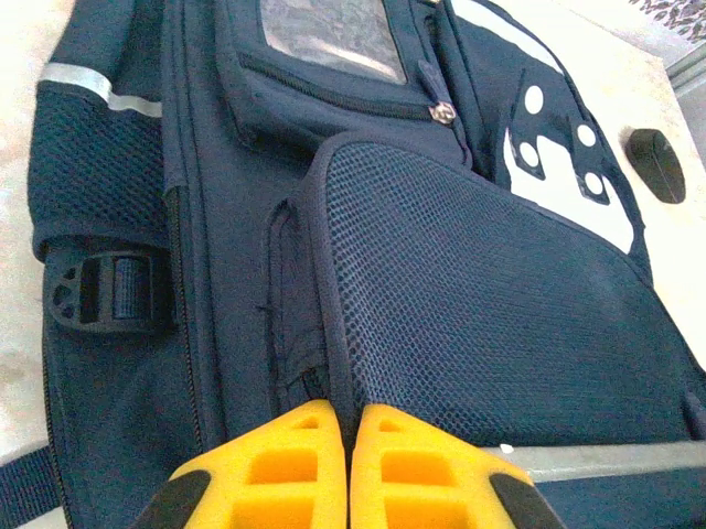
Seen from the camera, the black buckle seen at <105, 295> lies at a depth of 0.159 m.
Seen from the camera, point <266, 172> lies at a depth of 0.153 m.
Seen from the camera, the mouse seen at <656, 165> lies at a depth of 0.477 m.
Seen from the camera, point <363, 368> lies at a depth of 0.094 m.
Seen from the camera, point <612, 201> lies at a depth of 0.266 m.
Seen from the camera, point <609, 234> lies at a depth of 0.251 m.
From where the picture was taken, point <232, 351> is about 0.125 m away.
